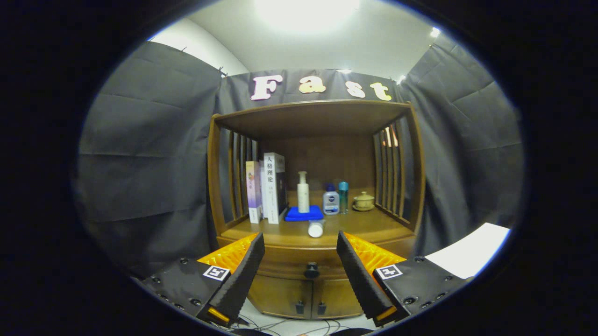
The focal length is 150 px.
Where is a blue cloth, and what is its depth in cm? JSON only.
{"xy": [295, 216], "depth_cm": 51.3}
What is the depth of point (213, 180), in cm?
36.6
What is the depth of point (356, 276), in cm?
7.6
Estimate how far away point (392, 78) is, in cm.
120.5
